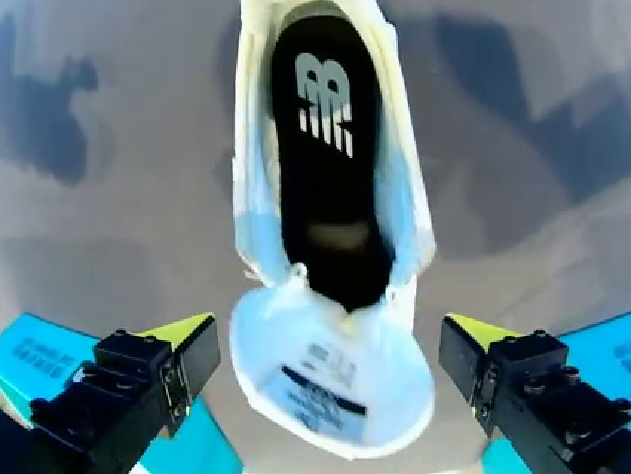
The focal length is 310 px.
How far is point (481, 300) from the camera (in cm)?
25.0
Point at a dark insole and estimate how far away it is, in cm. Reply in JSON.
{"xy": [325, 92], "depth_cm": 16.3}
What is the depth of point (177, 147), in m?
0.221
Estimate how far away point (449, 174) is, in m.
0.218
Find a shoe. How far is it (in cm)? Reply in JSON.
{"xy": [328, 193], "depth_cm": 18.6}
